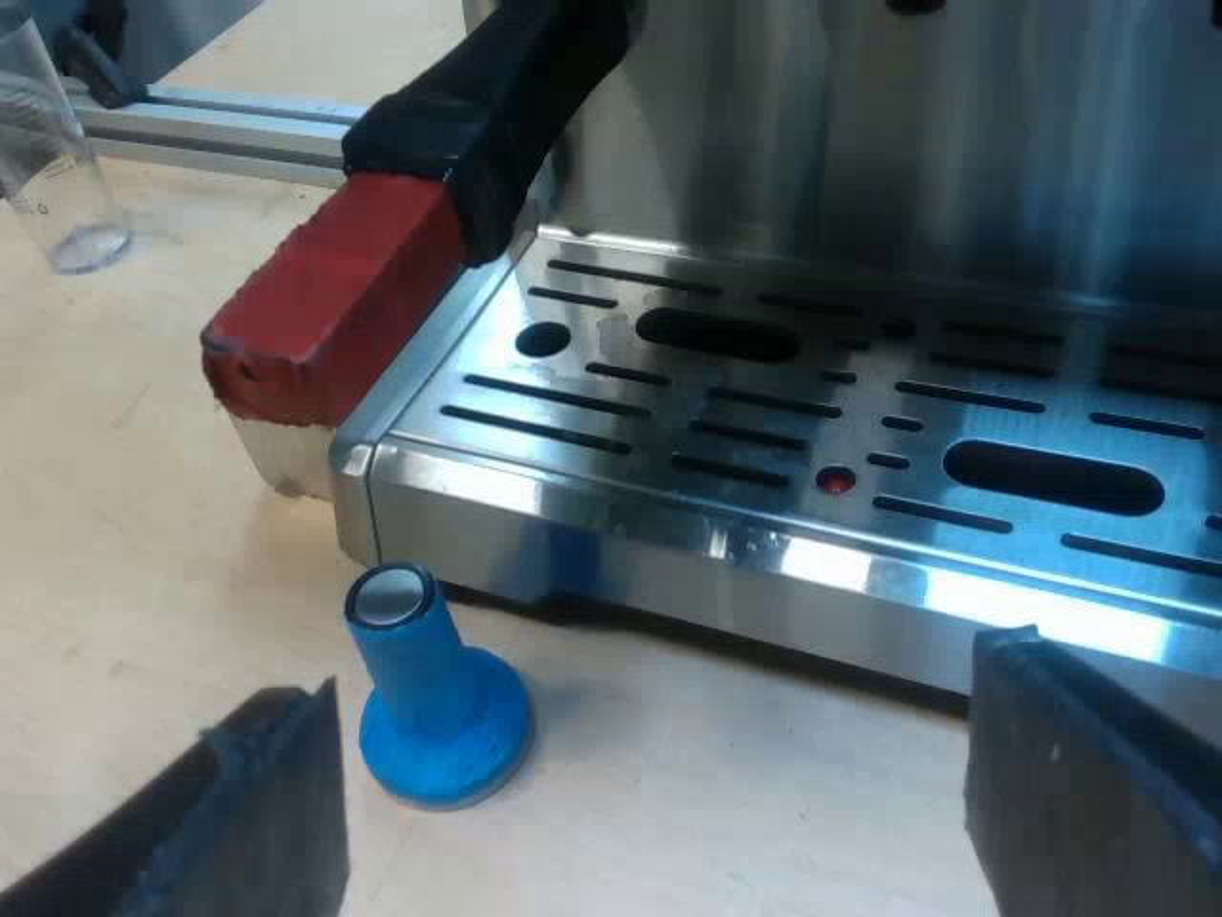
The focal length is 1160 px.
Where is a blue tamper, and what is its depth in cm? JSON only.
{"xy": [447, 707], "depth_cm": 31.8}
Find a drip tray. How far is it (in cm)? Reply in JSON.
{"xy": [850, 476], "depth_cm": 32.7}
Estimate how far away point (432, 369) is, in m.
0.385
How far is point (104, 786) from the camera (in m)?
0.354
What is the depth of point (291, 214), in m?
0.566
